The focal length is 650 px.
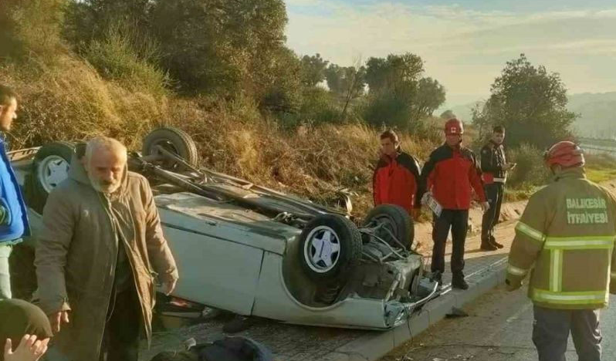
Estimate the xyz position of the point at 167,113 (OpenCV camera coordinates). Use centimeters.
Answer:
(-240, -116, 1104)

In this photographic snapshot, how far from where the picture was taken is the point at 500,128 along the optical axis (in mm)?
10360

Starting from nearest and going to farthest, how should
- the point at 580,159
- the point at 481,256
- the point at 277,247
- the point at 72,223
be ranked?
1. the point at 72,223
2. the point at 580,159
3. the point at 277,247
4. the point at 481,256

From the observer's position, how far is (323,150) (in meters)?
13.7

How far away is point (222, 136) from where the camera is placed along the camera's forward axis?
11180mm

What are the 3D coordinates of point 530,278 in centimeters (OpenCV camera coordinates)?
(135, 59, 389)

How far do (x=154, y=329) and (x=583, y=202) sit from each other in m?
3.61

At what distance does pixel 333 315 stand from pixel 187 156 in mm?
2697

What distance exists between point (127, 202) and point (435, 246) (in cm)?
460

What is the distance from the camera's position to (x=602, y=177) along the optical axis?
95.9ft

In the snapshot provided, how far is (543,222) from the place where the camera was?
3738 millimetres

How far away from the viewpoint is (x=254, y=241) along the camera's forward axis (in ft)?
16.9

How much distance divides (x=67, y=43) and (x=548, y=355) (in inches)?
595

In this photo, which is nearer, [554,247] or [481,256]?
[554,247]

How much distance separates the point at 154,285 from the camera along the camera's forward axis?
3.65m

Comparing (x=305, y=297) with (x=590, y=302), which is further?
(x=305, y=297)

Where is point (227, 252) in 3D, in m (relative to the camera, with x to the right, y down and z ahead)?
(-0.65, 0.58, 5.17)

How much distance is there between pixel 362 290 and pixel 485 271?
3.64 metres

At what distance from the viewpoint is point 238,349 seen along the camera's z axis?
299 cm

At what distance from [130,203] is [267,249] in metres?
1.84

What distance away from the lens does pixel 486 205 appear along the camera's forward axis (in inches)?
297

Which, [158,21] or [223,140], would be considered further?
[158,21]

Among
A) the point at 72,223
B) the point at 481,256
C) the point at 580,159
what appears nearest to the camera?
the point at 72,223
